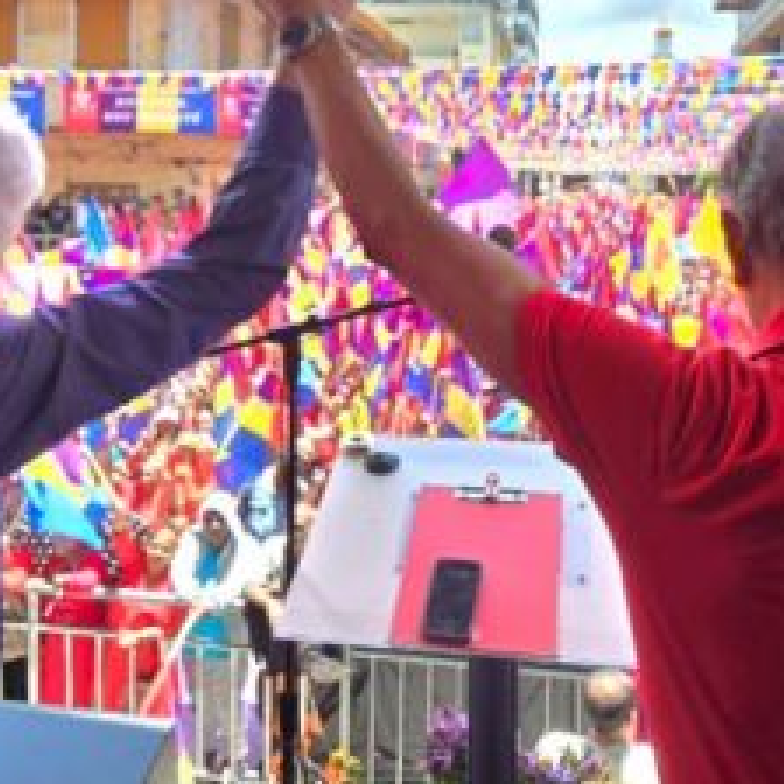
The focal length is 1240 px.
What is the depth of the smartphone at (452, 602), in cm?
162.8
